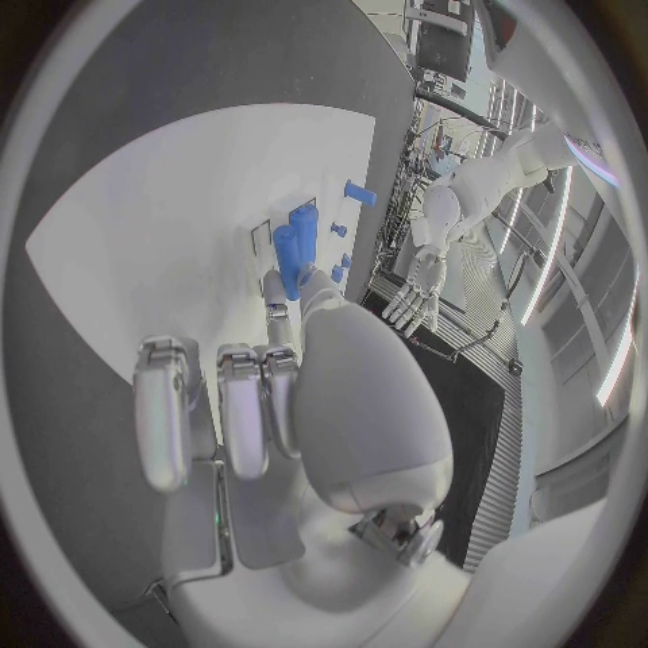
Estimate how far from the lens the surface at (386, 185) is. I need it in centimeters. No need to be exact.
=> Roughly 48 centimeters.
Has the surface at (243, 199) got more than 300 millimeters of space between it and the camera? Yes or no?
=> No.
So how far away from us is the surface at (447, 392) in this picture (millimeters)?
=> Roughly 1008 millimeters.
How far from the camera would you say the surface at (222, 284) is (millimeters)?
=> Roughly 124 millimeters.
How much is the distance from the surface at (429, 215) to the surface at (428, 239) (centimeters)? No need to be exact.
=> Roughly 4 centimeters.
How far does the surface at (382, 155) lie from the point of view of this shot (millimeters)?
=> Roughly 328 millimeters.
